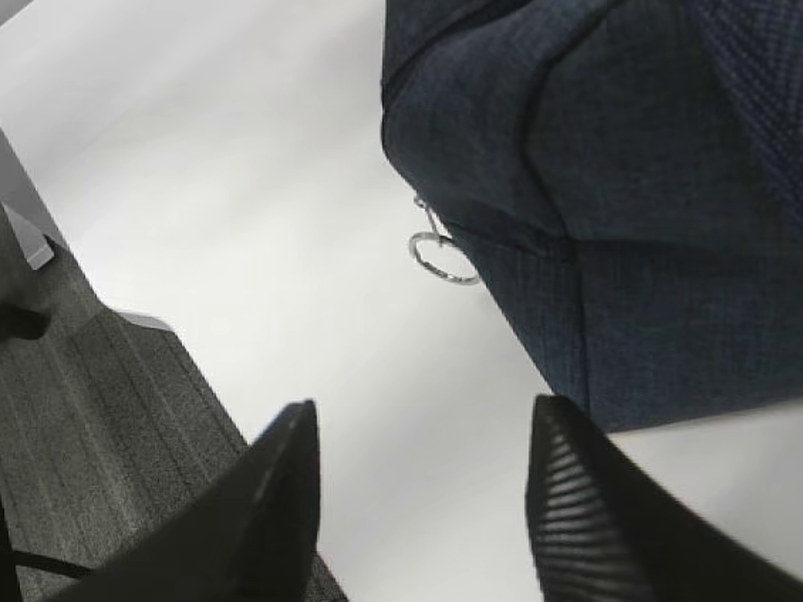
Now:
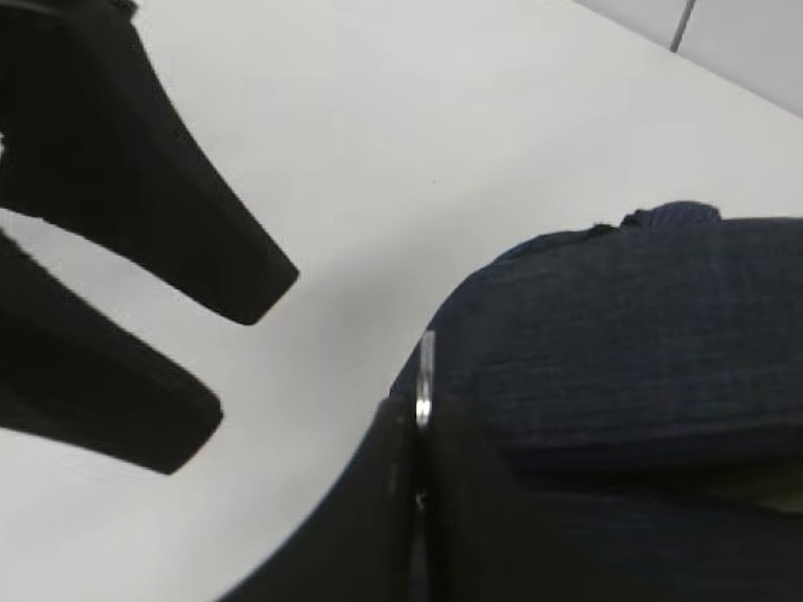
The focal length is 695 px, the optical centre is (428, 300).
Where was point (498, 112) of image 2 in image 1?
out of view
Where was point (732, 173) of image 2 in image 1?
out of view
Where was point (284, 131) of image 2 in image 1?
out of view
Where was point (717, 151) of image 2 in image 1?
out of view
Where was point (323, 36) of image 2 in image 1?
out of view
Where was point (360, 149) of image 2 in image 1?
out of view
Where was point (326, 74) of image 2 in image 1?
out of view
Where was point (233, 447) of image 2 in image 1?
[357, 165]
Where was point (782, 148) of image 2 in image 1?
out of view
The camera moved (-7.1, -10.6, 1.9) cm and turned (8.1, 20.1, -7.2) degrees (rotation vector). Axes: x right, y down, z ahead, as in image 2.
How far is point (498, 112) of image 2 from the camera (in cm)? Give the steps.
In image 1: out of view, so can't triangulate
Depth ≈ 51.2 cm
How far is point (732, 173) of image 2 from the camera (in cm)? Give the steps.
In image 1: out of view, so can't triangulate
Depth ≈ 47.6 cm
